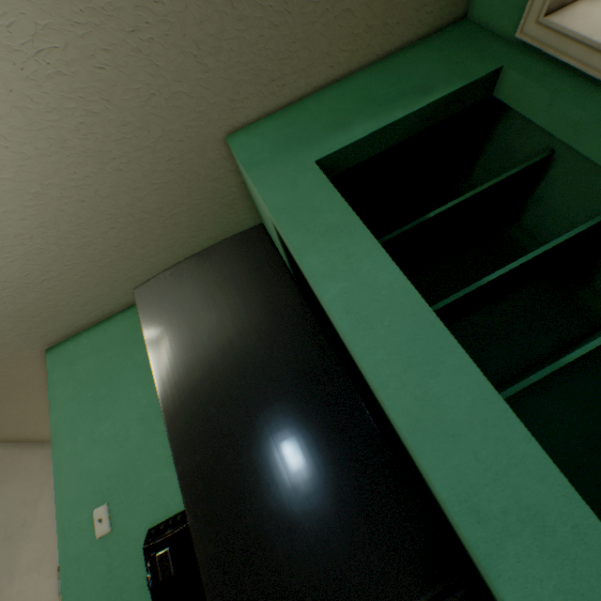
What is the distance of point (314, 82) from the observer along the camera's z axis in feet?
4.50

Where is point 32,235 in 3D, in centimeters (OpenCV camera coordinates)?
(-121, -30, 136)

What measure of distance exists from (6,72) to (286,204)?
952 millimetres

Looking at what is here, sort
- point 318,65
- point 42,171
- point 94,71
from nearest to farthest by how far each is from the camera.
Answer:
point 94,71 < point 42,171 < point 318,65

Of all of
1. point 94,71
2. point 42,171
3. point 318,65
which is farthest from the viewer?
point 318,65

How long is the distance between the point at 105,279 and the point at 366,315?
1.57 metres

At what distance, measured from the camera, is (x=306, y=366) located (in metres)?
0.95

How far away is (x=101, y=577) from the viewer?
1388mm

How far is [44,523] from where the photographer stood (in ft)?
8.74

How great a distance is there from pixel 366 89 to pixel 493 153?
0.85 m

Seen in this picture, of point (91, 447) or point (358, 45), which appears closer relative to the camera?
point (358, 45)

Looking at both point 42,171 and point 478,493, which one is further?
point 42,171

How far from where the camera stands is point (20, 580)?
7.58 feet

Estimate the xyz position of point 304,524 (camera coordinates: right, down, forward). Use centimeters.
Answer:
(1, 58, 77)

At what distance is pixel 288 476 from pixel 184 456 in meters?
0.33

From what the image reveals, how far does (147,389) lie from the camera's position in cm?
174

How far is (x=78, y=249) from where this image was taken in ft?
4.97

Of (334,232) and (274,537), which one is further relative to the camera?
(334,232)

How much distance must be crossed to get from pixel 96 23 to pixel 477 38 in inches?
60.7

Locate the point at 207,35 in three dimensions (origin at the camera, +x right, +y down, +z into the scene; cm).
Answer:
(-33, -95, 108)

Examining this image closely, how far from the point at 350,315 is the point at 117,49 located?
117 centimetres

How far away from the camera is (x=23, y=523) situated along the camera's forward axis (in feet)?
8.24

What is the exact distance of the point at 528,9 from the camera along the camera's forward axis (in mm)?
1189
